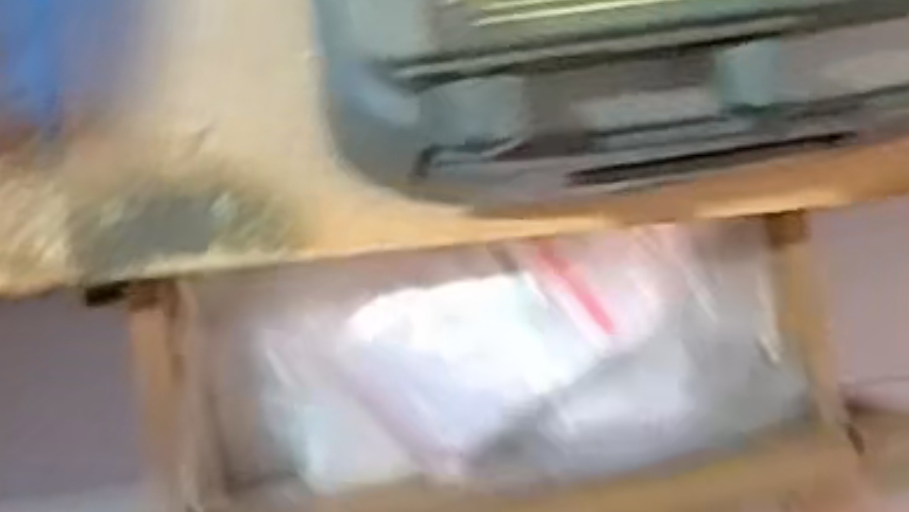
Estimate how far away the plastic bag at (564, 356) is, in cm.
56.1
